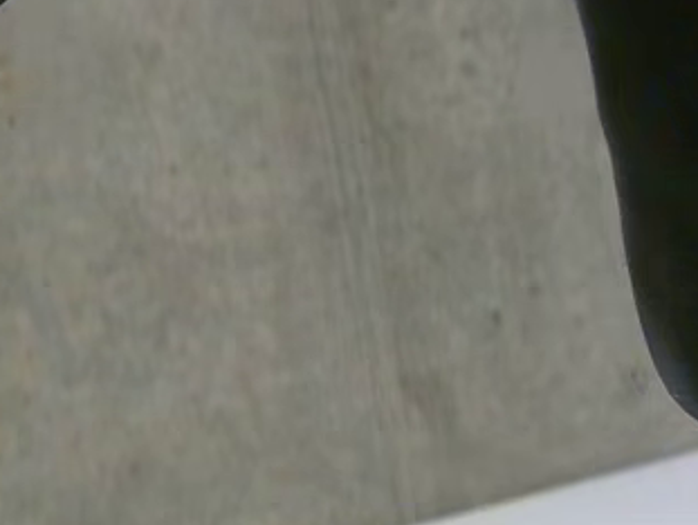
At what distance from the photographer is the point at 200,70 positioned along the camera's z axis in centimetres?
65.3

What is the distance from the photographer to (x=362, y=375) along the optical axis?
2.316ft

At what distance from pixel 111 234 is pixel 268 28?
19.7cm

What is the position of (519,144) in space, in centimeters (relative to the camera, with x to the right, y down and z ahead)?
(13.4, -9.5, 73.0)

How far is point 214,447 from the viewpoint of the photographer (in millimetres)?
675

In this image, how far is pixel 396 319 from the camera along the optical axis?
711mm

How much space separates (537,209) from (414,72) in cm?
15.1

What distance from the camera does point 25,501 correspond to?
2.084 ft

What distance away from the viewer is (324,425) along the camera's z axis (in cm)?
69.9

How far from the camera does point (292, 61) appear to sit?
0.673 m

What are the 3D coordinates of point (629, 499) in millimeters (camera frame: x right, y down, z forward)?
(218, 186, 724)

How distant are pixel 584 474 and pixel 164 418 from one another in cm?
35.6

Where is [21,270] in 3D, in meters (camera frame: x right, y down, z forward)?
(-0.241, 0.006, 0.624)

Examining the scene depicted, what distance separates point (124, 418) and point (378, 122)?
30.1 centimetres

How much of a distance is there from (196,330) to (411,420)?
7.48 inches

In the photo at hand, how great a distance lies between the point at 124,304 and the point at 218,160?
0.130 metres

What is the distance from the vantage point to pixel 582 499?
0.731 m

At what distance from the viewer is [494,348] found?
0.737 meters
